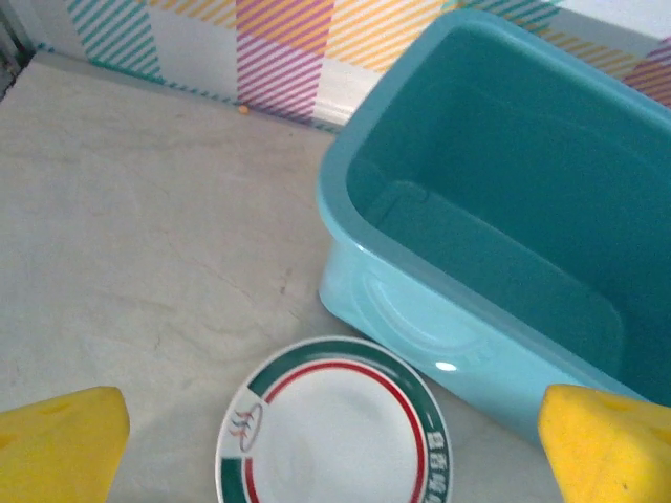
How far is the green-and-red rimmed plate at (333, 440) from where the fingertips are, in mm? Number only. 264
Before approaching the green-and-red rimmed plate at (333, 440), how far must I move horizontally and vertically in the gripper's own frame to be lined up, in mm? right: 3, down: 208
